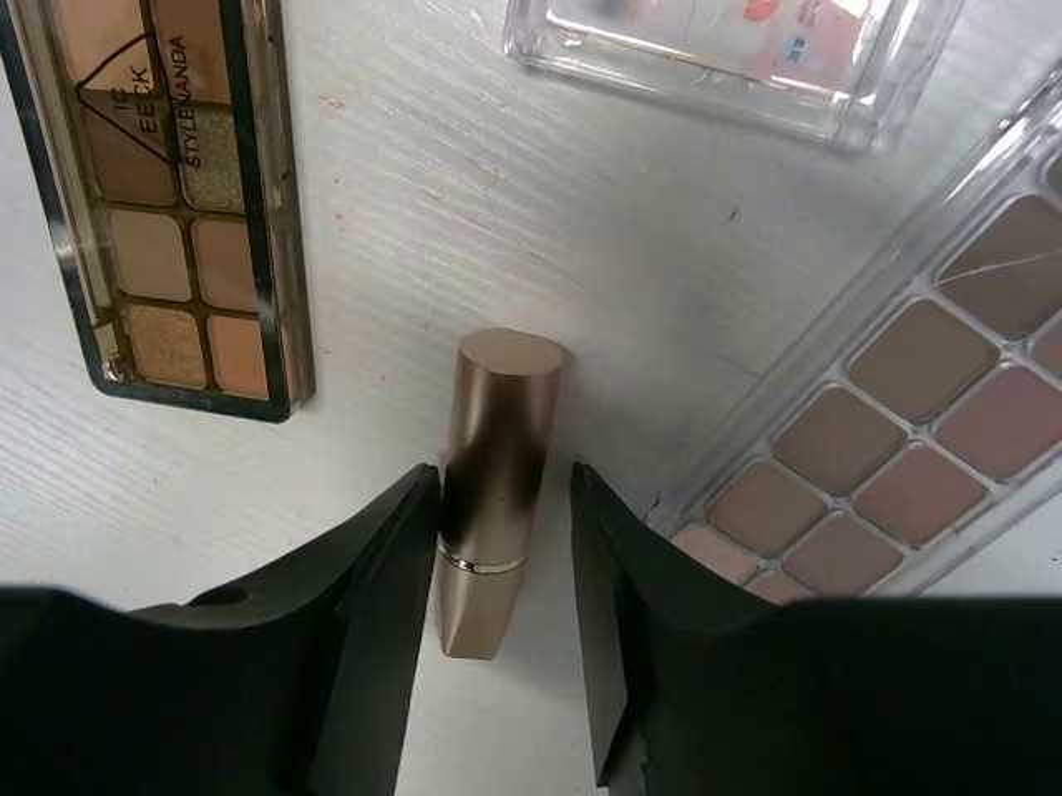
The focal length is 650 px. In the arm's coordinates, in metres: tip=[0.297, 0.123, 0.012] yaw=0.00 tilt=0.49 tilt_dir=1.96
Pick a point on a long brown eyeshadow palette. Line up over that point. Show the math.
Long brown eyeshadow palette: at (153, 100)
Where the gripper would land: (503, 480)
Gap right in the picture ≈ -0.066 m
Gap up in the picture ≈ 0.079 m
Picture right, in the arm's axes = (cos(yaw), sin(yaw)) = (cos(0.00), sin(0.00)) = (1.000, 0.000)
Picture up, in the arm's axes = (-sin(yaw), cos(yaw)) = (0.000, 1.000)
Move = gap right × picture right + gap up × picture up = -0.066 × (1.000, 0.000) + 0.079 × (0.000, 1.000) = (-0.066, 0.079) m
Target = tip + move = (0.297, 0.123) + (-0.066, 0.079) = (0.231, 0.202) m
Distance to move = √((-0.066)² + 0.079²) = 0.103 m
Already lined up (within 0.02 m)? 0.103 ≥ 0.02, so no
